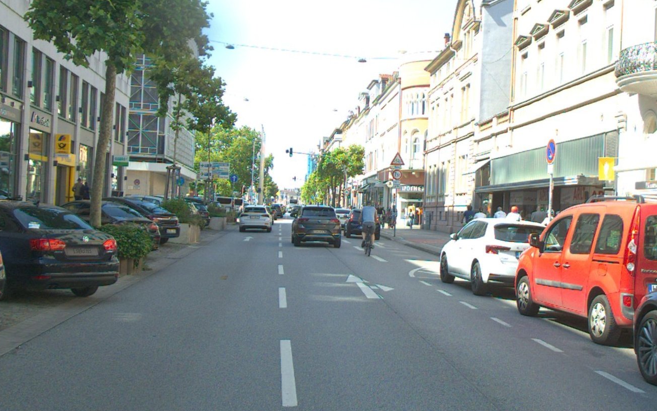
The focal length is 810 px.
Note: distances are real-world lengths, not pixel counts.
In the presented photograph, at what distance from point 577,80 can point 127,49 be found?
20134 mm

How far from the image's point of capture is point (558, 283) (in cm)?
1151

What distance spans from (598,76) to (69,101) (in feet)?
101

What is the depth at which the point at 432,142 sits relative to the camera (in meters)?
62.1

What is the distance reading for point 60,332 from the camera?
987 cm

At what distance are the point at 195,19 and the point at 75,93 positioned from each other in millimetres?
32946

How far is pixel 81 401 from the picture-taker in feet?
21.1

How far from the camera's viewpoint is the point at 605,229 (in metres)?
10.4

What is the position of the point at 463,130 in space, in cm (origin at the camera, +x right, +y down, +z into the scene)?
(861, -457, 5153)

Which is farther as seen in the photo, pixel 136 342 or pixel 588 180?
pixel 588 180

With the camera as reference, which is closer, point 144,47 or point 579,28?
point 144,47

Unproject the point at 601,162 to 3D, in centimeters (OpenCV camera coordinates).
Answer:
(883, -132, 2597)

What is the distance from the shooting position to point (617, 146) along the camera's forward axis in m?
27.1

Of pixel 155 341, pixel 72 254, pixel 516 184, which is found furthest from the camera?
pixel 516 184

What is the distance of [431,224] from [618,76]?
3623cm

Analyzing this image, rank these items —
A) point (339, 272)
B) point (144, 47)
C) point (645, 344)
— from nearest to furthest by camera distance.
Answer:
point (645, 344) < point (144, 47) < point (339, 272)

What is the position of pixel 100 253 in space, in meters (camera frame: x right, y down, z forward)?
(-3.46, 0.69, 12.47)

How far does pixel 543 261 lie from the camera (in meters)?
12.2

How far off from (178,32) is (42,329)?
9011 mm

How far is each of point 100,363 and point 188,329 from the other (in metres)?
2.28

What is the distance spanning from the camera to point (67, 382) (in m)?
7.13

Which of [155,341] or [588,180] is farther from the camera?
[588,180]

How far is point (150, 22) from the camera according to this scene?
17.5 metres
